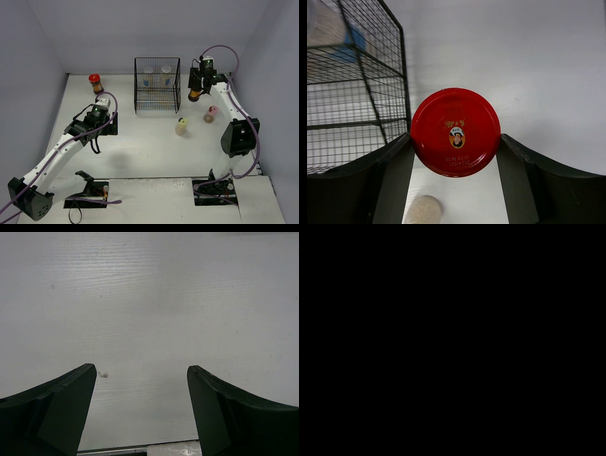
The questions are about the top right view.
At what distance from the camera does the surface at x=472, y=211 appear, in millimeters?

348 mm

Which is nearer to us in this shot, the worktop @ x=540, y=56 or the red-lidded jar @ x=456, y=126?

the red-lidded jar

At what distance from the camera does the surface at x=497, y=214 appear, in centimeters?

34.7 cm

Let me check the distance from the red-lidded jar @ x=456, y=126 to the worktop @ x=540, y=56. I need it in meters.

0.284 m

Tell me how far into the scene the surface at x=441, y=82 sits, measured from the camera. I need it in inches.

13.5 in

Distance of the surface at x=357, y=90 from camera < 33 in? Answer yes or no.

yes

